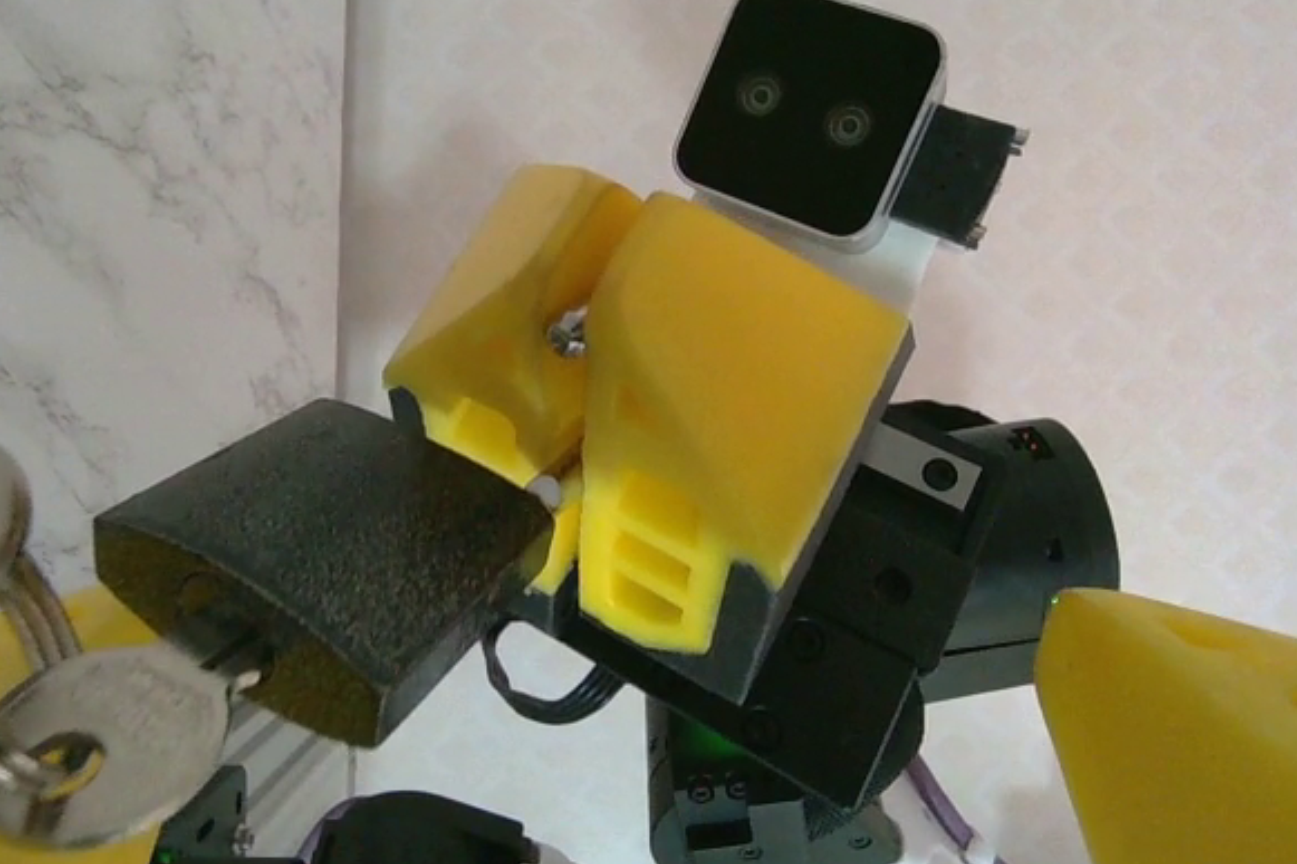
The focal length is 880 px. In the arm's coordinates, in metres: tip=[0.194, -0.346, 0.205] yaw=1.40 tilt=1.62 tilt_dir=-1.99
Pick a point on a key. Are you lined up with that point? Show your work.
Key: at (135, 720)
Where the gripper would land if lowered vertically: (619, 630)
Offset right in the image ≈ 0.018 m, after correcting for the viewing angle (in raw pixels, the point is left of the landing spot)
Offset up in the image ≈ -0.019 m
Image right, in the arm's axes = (cos(yaw), sin(yaw)) = (cos(1.40), sin(1.40)) = (0.170, 0.985)
Image up, in the arm's axes = (-sin(yaw), cos(yaw)) = (-0.985, 0.170)
Move = offset right × image right + offset up × image up = 0.018 × (0.170, 0.985) + (-0.019) × (-0.985, 0.170) = (0.022, 0.014) m
Target = tip + move = (0.194, -0.346) + (0.022, 0.014) = (0.216, -0.332) m
Distance to move = √(0.022² + 0.014²) = 0.026 m
Lined up (within 0.02 m)? 0.026 ≥ 0.02, so no
